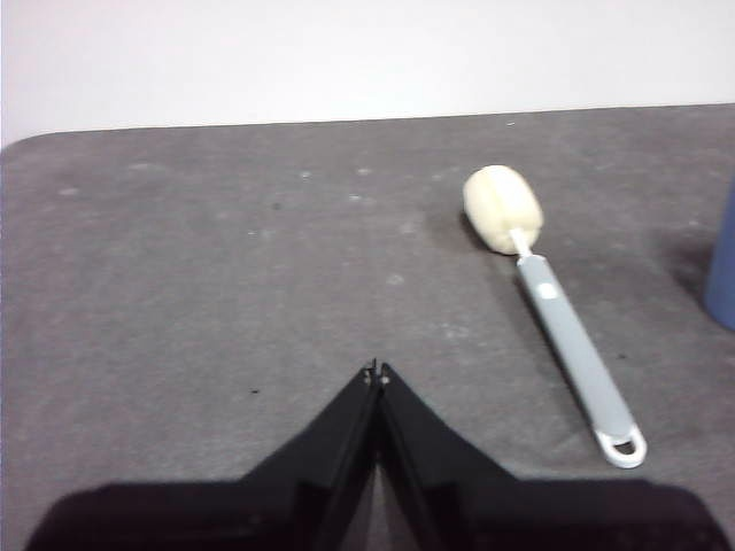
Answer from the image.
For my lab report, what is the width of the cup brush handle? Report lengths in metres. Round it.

The estimated width of the cup brush handle is 0.02 m.

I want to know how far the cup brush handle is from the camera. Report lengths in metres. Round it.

From the viewpoint of this photo, the cup brush handle is 0.26 m away.

